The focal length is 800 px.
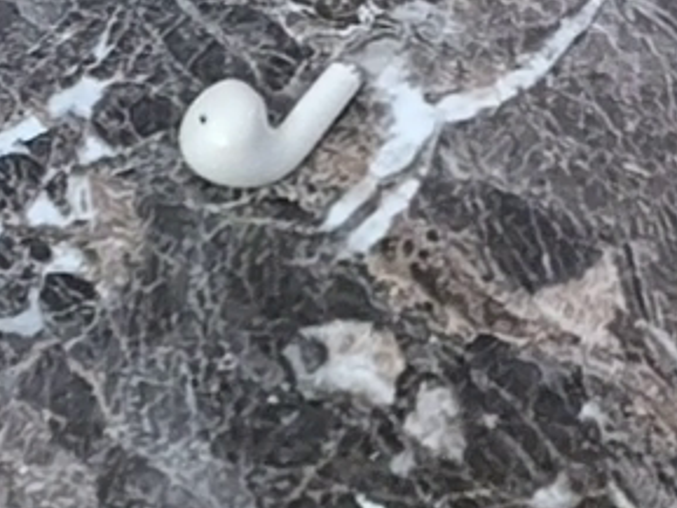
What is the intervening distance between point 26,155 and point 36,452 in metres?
0.051

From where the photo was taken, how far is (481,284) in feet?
0.389

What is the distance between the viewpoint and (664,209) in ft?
0.401

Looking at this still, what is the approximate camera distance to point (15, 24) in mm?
142

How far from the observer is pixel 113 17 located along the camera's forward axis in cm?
14.1

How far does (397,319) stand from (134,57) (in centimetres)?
6.6

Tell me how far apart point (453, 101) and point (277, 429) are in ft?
0.199

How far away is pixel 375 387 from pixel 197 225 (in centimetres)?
3.7

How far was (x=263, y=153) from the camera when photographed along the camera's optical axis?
4.68 inches

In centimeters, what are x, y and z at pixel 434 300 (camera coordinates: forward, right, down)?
(11.8, 1.4, 0.7)

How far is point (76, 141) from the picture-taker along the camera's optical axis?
0.428 feet

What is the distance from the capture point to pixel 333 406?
112 millimetres

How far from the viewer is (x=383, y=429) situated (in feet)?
0.363

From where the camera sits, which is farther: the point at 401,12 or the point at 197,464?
the point at 401,12

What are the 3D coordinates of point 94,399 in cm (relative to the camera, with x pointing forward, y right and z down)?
(11.3, -3.6, 2.2)

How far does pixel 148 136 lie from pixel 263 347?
1.64 inches

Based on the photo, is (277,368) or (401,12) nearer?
(277,368)

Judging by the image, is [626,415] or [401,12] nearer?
[626,415]

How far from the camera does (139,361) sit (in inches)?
4.54

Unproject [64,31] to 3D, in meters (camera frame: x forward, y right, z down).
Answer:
(0.140, -0.051, -0.041)

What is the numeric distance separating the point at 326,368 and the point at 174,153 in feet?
0.144
